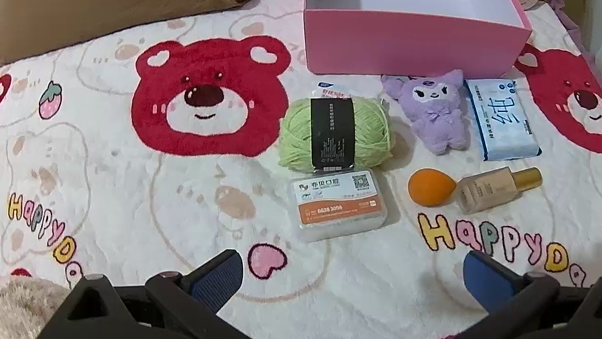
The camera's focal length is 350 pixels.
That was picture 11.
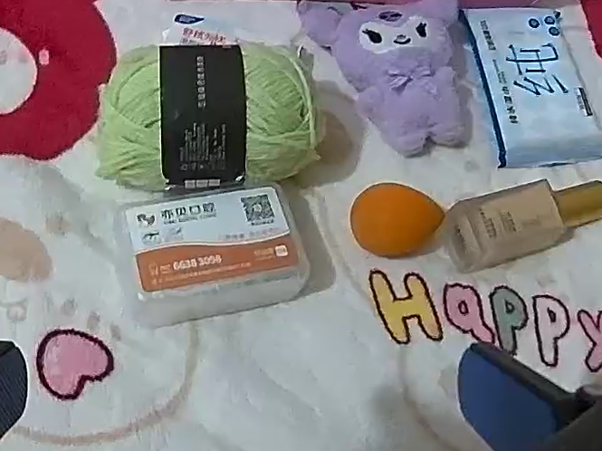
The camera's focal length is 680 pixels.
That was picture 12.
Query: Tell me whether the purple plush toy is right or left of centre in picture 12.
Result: right
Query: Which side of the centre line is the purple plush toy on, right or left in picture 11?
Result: right
